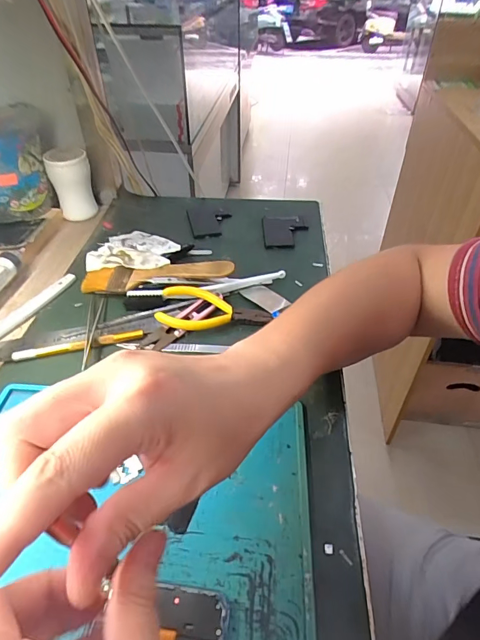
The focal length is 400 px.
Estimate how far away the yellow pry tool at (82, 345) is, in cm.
38.0
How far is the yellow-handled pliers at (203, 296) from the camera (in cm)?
40.5
